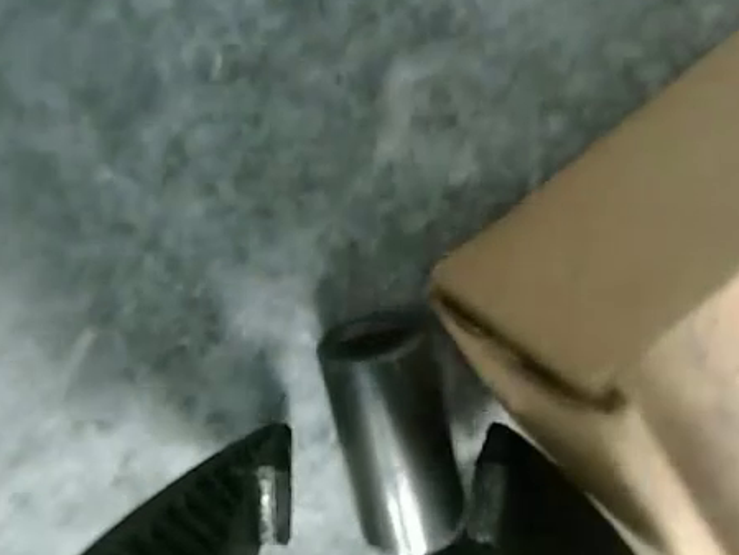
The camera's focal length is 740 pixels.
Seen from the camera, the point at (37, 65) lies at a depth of 11.1 cm.
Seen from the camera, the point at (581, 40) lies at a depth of 13.3 cm.
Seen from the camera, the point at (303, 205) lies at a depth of 12.5 cm.
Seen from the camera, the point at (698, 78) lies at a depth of 13.2 cm.
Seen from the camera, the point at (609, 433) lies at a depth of 8.7 cm.
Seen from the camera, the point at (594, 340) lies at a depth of 9.1 cm.
